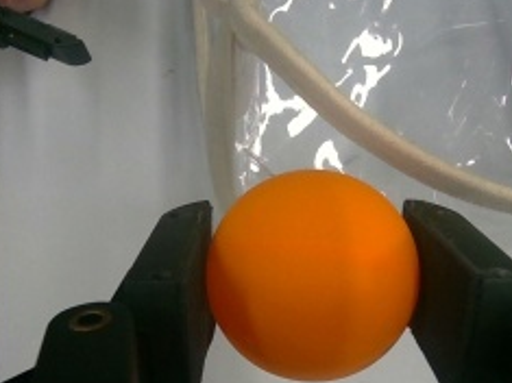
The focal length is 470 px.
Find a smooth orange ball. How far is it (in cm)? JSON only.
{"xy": [310, 257], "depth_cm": 9.0}
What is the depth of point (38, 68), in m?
0.34
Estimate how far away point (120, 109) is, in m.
0.33
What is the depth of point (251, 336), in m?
0.09
